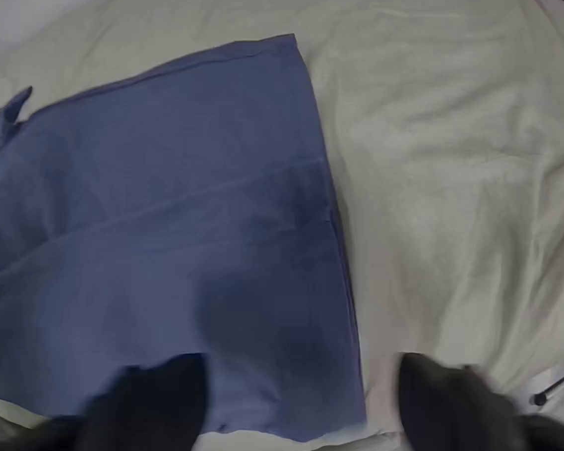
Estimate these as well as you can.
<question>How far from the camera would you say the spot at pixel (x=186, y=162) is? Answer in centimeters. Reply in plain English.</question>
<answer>The depth is 20.2 cm.</answer>
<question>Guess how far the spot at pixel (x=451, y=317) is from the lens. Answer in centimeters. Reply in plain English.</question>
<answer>14.0 cm or so.</answer>
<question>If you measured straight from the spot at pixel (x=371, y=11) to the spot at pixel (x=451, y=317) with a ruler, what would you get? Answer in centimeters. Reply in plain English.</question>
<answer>About 34.9 cm, straight-line.</answer>
